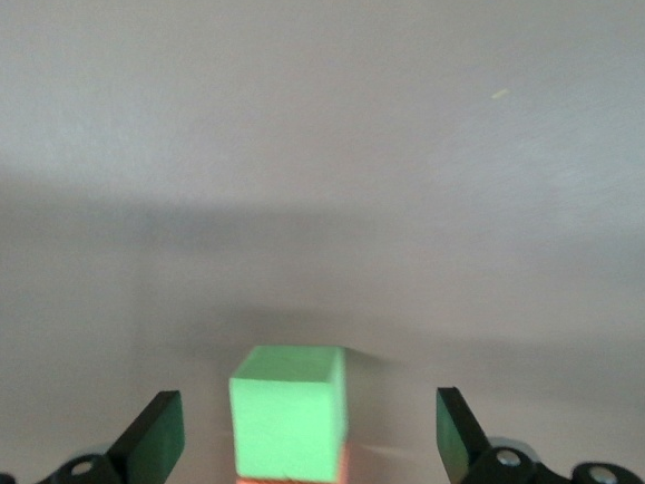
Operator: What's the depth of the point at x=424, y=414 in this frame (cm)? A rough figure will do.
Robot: 29 centimeters.
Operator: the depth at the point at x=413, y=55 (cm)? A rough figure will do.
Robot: 27 centimeters.
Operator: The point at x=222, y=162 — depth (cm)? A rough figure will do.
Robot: 29 centimeters.
